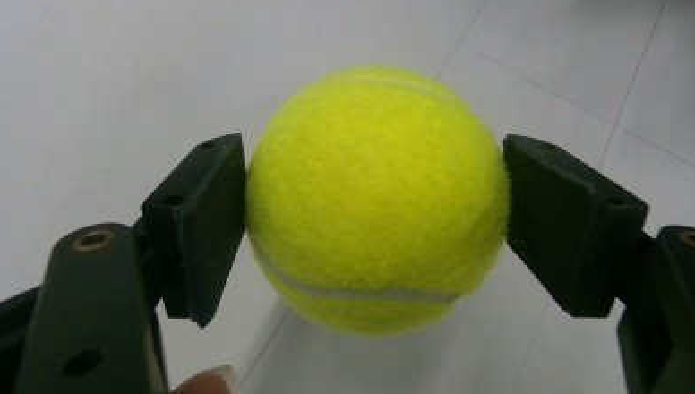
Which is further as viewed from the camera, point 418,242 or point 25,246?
point 25,246

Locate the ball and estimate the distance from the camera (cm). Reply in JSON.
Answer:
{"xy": [378, 199], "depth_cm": 6.5}

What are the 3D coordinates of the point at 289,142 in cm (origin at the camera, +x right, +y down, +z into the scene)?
(-1.1, -1.0, 7.3)

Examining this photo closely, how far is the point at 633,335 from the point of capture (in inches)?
2.70

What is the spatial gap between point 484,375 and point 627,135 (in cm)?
14.5

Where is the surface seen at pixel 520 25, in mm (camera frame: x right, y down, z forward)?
(99, -98, 221)

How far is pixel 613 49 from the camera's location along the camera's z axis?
221mm

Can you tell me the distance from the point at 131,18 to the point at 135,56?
0.025 meters

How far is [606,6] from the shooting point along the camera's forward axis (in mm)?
233

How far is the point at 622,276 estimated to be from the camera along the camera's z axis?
75 millimetres

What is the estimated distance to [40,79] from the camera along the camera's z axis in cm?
18.1

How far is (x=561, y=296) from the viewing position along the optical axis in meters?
0.082

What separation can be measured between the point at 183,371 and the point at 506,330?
12.7 centimetres

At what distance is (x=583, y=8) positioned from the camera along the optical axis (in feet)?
0.757

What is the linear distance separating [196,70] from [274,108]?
0.044 meters

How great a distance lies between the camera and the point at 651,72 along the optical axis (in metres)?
0.217

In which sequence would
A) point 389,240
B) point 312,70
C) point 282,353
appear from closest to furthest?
point 389,240 → point 282,353 → point 312,70

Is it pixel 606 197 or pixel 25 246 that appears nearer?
pixel 606 197
